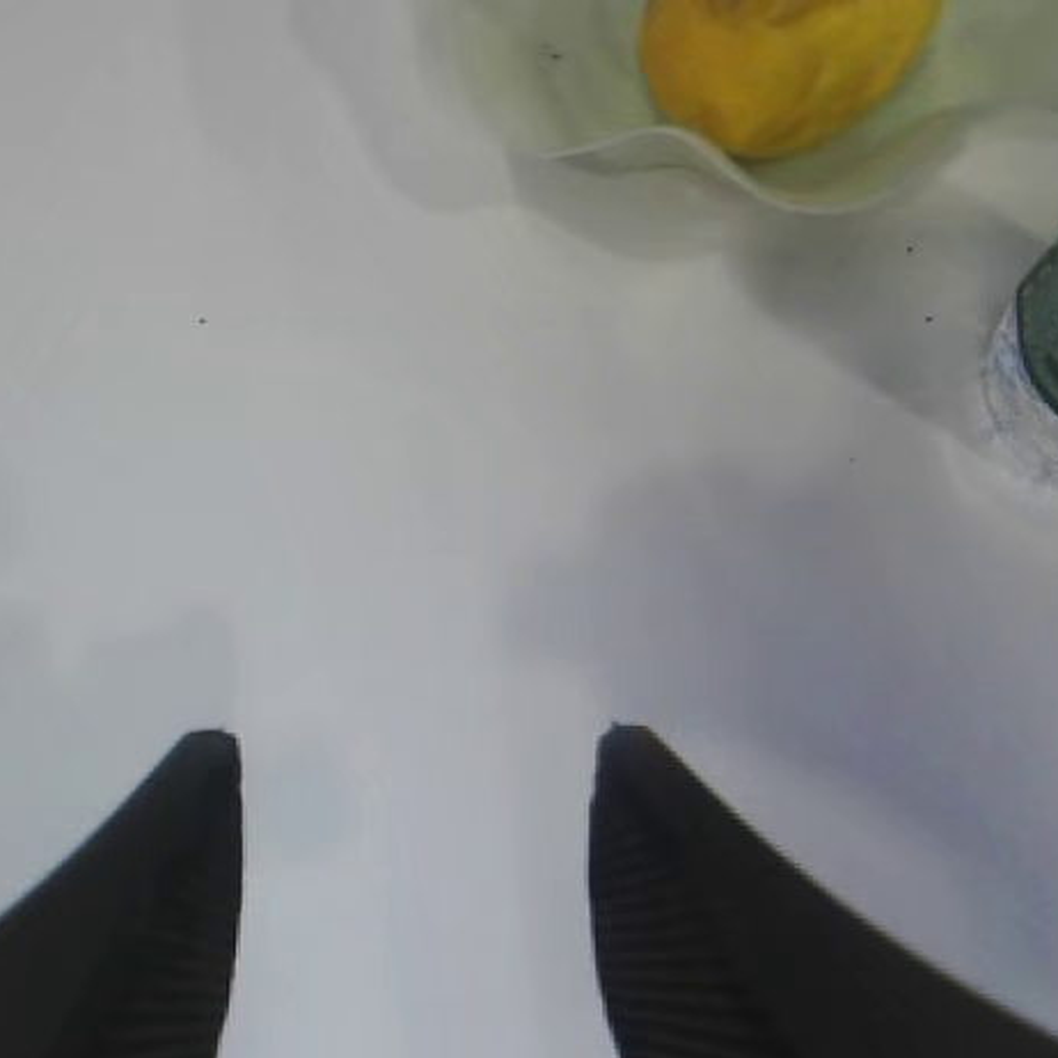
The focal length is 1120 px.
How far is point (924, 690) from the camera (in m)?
0.265
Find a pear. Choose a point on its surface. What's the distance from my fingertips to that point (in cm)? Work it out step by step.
Where the fingertips would meet: at (414, 809), depth ~ 12.0 cm
Pear: at (782, 58), depth ~ 27.4 cm
Ahead = object depth - fingertip depth = 27.4 - 12.0 = 15.4 cm
Right of the fingertips ~ 9.1 cm
Down from the fingertips ~ -14.1 cm
Straight-line distance = sqrt(ahead**2 + right**2 + down**2) = sqrt(15.4**2 + 9.1**2 + (-14.1)**2) = 22.8 cm
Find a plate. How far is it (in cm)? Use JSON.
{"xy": [575, 115], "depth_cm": 32.9}
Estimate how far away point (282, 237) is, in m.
0.333
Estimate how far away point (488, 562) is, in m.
0.289
